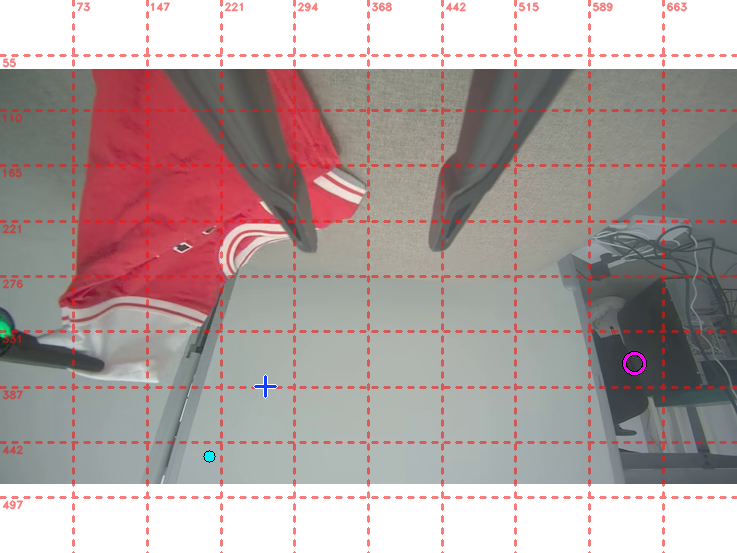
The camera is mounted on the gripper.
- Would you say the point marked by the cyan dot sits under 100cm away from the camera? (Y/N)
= Y
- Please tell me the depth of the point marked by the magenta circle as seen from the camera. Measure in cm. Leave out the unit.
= 139.1
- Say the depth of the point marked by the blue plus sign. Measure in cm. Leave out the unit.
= 66.4
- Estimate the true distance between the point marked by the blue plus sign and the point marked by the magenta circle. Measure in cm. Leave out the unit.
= 177.6
